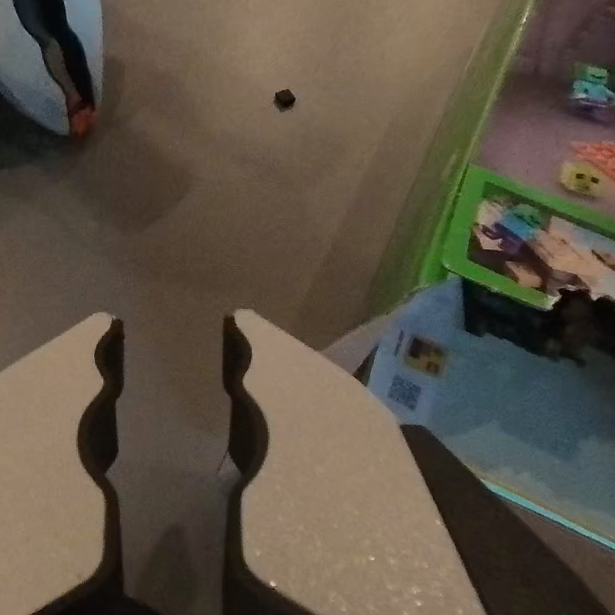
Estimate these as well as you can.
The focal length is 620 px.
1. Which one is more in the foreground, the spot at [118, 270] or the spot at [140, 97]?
It looks like the spot at [118, 270] is nearer.
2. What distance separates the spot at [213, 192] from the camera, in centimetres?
29.8 centimetres from the camera.
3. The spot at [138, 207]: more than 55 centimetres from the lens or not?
No.
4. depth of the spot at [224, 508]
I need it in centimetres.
It's 22.1 centimetres away.
